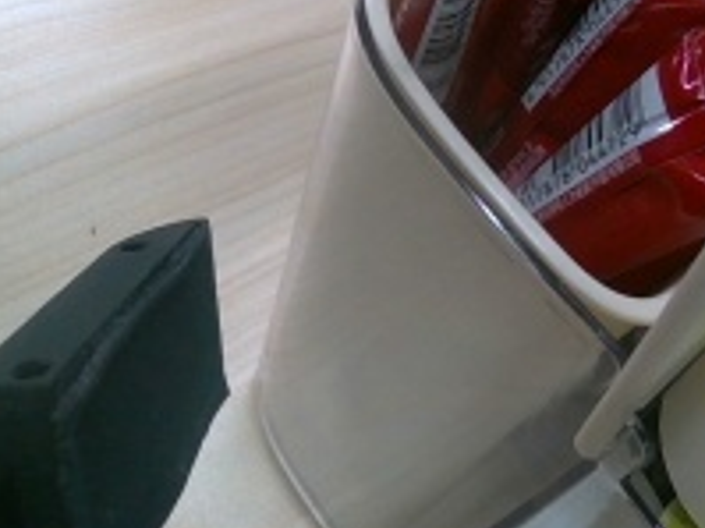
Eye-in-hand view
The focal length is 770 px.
Query: Which has the larger distance to the camera, the point at x=519, y=225 or the point at x=239, y=79?
Result: point at x=239, y=79
Query: Answer this for the image: the point at x=122, y=292 closer to the camera than the point at x=433, y=310?
Result: Yes.
Query: how much further is the point at x=12, y=65 than the point at x=543, y=508 from the cam
Give it in millimetres.
Result: 146
Query: Is the point at x=490, y=26 more than 200 mm from where the picture was taken?
Result: No.
